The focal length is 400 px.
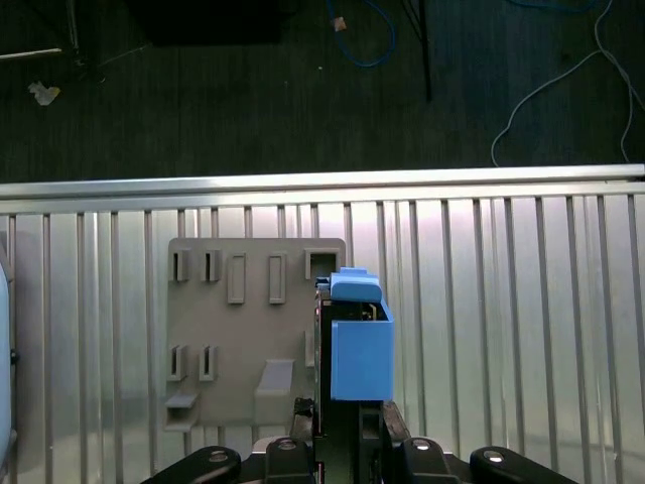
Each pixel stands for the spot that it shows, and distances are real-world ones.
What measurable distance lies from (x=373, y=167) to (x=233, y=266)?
94.2cm

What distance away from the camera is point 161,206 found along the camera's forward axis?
0.47 meters

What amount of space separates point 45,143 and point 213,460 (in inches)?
59.58

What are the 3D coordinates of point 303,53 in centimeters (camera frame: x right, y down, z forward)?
(-6.4, -64.3, 132.2)

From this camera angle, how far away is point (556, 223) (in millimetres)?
490

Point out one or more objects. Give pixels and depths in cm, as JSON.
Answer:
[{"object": "disk", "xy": [359, 353], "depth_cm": 12.1}, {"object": "table", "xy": [524, 304], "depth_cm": 48.5}]

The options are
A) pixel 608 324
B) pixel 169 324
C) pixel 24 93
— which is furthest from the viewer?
pixel 24 93

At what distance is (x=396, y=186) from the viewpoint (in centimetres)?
48.8

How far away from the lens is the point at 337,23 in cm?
133.0

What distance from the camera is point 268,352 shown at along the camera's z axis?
0.46 m

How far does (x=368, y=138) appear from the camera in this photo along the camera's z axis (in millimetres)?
1317

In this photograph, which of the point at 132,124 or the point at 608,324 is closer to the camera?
the point at 608,324

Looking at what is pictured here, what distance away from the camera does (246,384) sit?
0.46m

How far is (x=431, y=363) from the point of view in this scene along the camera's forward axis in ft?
1.57

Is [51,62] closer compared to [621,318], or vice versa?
[621,318]

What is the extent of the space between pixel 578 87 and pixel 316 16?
93.0 centimetres

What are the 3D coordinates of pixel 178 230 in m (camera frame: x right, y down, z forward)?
(-0.170, -0.020, 0.470)

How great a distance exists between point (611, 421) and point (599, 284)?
16.8cm
